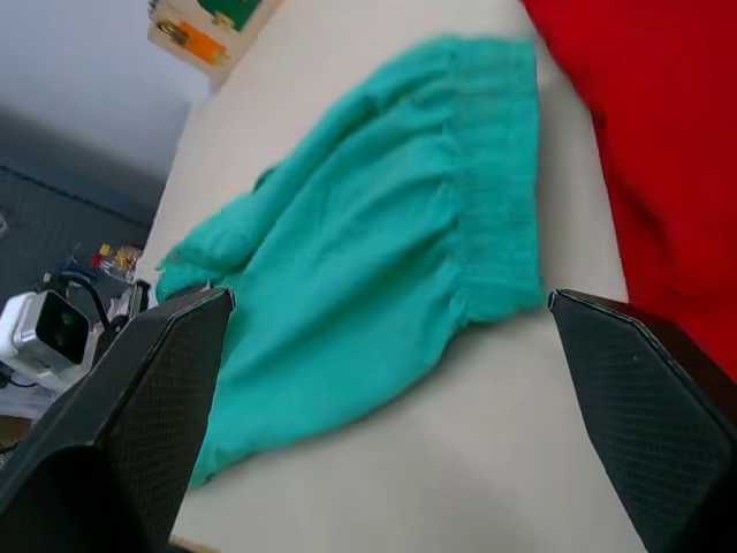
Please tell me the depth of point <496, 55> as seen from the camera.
Around 173 mm
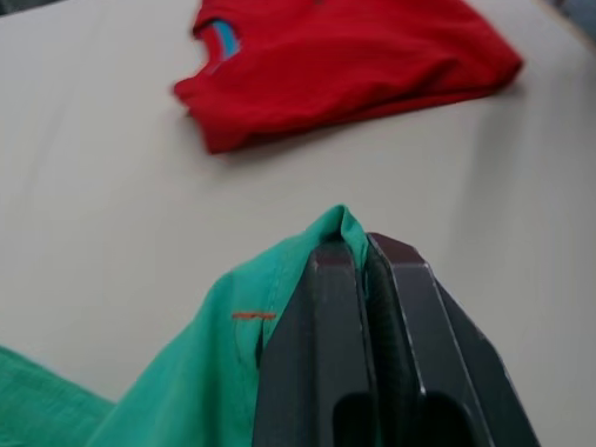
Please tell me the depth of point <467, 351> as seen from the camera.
Around 62 mm
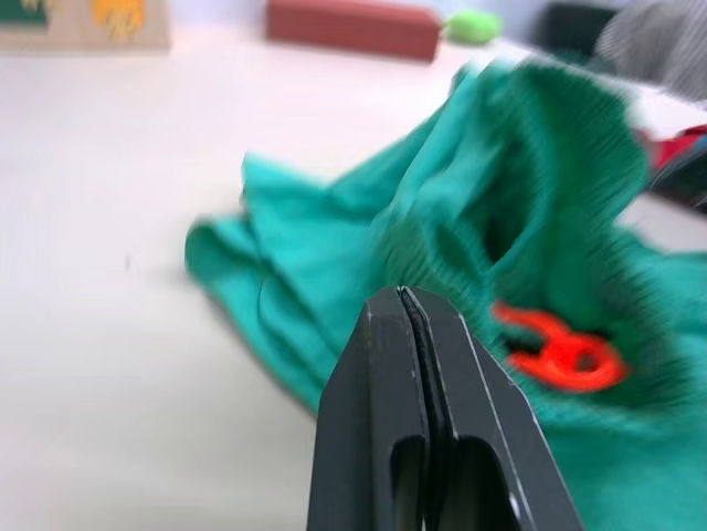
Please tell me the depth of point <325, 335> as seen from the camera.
Around 159 mm
